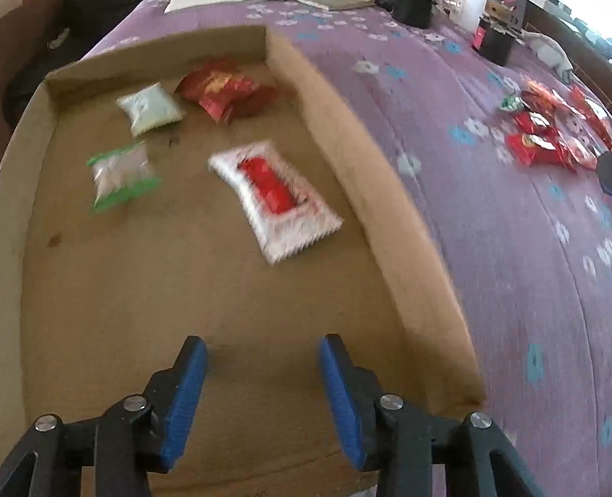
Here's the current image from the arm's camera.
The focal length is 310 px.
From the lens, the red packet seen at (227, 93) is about 18.5 centimetres away.
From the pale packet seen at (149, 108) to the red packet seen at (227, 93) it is 5.5 centimetres.
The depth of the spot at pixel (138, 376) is 11.3 centimetres.
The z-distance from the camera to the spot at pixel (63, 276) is 13.0 centimetres.
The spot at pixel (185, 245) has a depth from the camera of 14.6 centimetres.
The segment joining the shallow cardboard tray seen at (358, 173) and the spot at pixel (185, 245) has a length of 9.6 centimetres.
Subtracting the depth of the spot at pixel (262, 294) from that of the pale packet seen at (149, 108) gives 4.1 centimetres.
